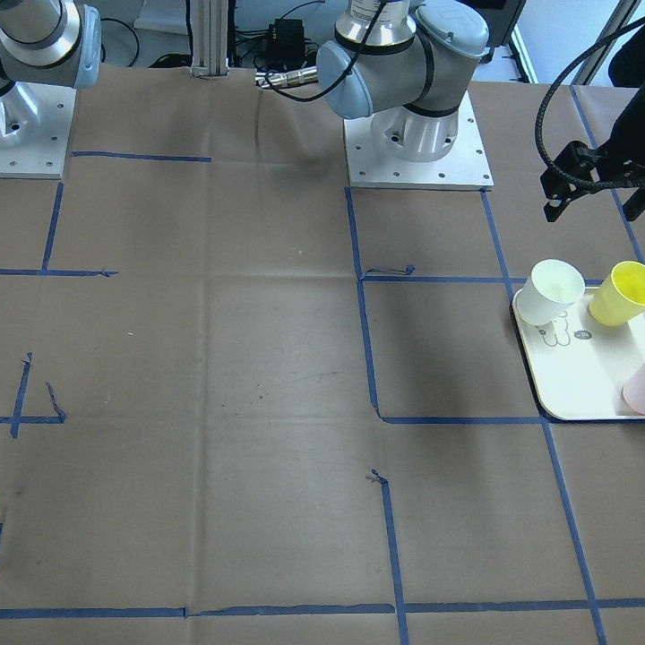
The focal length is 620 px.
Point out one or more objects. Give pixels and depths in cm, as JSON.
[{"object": "aluminium frame post", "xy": [210, 19], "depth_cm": 109.0}]
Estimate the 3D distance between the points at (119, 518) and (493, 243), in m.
0.726
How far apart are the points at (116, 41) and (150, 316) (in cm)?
174.5
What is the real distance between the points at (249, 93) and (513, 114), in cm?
50.9
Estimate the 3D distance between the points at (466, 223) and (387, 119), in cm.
22.6
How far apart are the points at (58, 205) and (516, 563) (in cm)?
85.4
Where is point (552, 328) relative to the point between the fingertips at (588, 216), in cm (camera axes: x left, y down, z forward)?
-8.4, 12.4, 25.9
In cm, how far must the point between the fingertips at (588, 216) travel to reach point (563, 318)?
30.7
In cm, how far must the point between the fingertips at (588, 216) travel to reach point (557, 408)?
30.9
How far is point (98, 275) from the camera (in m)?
0.960
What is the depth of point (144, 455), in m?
0.826
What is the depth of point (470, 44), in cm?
91.9
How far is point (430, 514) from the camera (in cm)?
80.5
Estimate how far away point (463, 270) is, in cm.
100.1
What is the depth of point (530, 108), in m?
1.195
